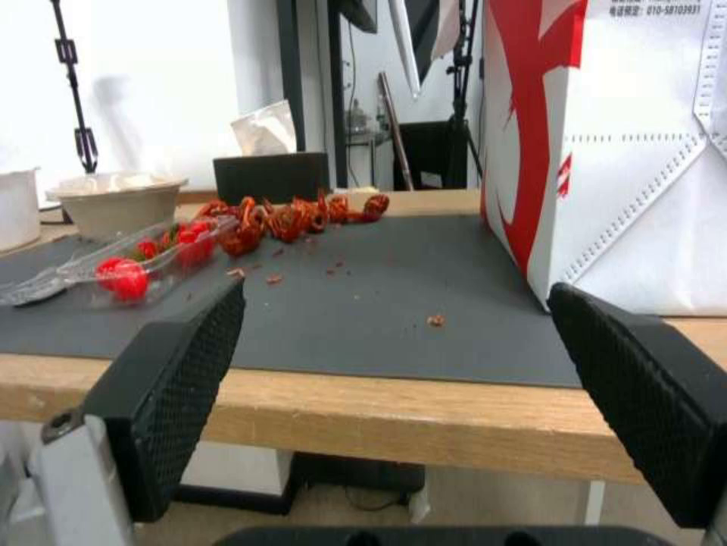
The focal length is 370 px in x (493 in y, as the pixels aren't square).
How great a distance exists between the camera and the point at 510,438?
18.4cm

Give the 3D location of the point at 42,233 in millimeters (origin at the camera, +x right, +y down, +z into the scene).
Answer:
(-614, -57, 690)

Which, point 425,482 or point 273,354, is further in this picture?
point 425,482

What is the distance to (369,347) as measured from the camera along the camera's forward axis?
25.8 centimetres

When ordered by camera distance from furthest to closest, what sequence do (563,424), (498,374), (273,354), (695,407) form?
(273,354), (498,374), (563,424), (695,407)

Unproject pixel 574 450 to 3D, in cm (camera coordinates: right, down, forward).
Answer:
(10.3, 6.5, 17.8)

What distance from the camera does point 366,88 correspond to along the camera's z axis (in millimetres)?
2761

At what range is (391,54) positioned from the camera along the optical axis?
8.794 feet

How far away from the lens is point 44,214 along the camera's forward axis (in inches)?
32.10

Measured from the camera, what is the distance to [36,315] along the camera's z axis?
1.131 ft

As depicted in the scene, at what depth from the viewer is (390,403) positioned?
20.6 cm

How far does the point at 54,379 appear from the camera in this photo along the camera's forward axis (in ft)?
0.83

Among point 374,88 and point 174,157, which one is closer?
point 174,157

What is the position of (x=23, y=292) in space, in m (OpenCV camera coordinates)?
(-0.328, 0.014, 0.348)

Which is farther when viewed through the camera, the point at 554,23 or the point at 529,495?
the point at 529,495

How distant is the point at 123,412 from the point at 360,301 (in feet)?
0.85

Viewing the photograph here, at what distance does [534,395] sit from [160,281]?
348 millimetres

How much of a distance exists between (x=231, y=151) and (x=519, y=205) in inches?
29.07

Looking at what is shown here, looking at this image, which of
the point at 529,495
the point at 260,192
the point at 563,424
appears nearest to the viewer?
the point at 563,424

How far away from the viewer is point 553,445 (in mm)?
180

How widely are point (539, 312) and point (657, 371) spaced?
21.6cm

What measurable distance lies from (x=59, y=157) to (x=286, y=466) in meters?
0.93

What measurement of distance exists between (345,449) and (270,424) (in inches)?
1.78
